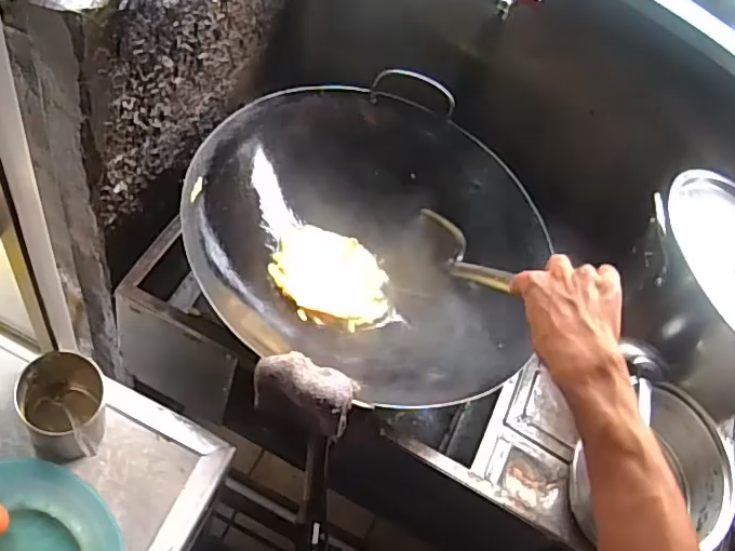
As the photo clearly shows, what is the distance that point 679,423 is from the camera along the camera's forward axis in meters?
0.783

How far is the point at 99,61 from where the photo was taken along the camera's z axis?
0.576 metres

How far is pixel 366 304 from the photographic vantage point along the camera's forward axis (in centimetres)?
88.5

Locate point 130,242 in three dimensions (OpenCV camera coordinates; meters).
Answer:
(-0.296, -0.048, 0.808)

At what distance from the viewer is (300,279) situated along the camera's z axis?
863mm

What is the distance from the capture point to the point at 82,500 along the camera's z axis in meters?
0.594

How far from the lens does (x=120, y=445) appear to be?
65.5 cm

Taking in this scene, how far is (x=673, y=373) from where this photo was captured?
0.817 meters

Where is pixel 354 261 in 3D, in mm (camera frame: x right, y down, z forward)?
(-18, -20, 916)

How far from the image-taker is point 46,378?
62.0 centimetres

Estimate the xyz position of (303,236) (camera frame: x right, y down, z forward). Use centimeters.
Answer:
(-8.4, -5.2, 89.7)

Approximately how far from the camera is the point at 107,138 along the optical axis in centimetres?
65.9
